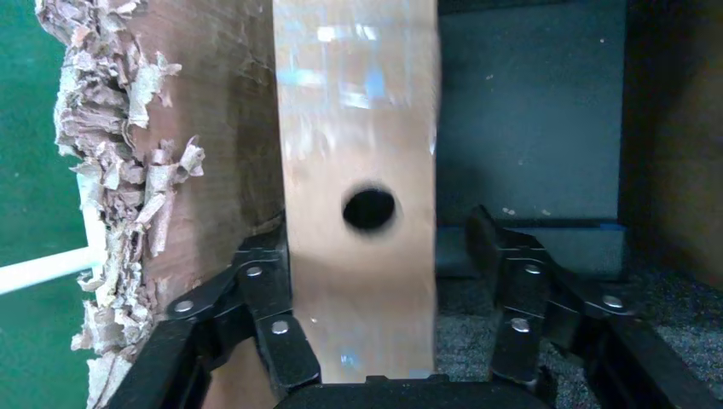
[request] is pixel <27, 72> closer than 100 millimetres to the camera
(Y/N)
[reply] N
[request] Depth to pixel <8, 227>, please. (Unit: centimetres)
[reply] Around 35 centimetres.
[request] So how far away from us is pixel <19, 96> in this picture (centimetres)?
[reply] The depth is 34 centimetres.
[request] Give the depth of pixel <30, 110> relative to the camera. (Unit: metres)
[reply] Depth: 0.34 metres.
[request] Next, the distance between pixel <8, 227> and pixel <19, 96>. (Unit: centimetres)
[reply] Looks like 12 centimetres.
